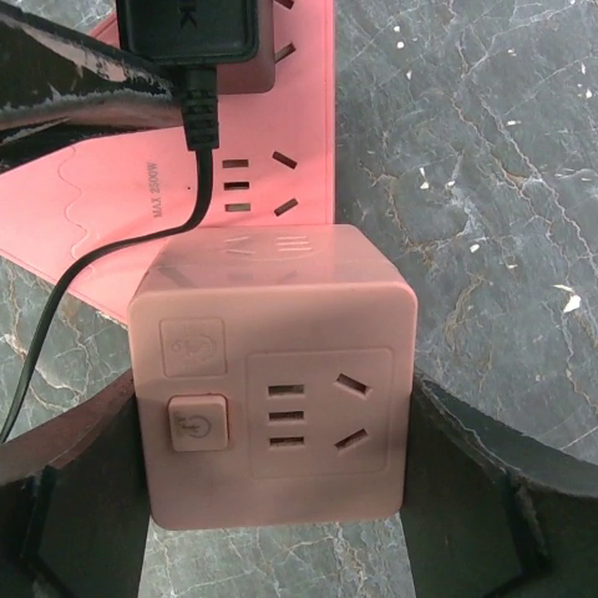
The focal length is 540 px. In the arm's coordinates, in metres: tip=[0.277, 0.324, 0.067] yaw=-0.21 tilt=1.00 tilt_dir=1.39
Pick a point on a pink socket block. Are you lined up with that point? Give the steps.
Pink socket block: pixel (274, 308)
Going straight down, the gripper lands at: (275, 361)
Error right in the image: about 0.002 m
Error up in the image: about 0.011 m
Image right, in the arm's axes = (cos(yaw), sin(yaw)) = (cos(-0.21), sin(-0.21)) = (0.978, -0.208)
Image up, in the arm's axes = (-sin(yaw), cos(yaw)) = (0.208, 0.978)
Move = error right * image right + error up * image up = 0.002 * (0.978, -0.208) + 0.011 * (0.208, 0.978) = (0.004, 0.010) m
Target = tip + move = (0.277, 0.324) + (0.004, 0.010) = (0.281, 0.334) m
Length of the move = sqrt(0.004^2 + 0.010^2) = 0.011 m
Lined up (within 0.02 m)? 0.011 < 0.02, so yes
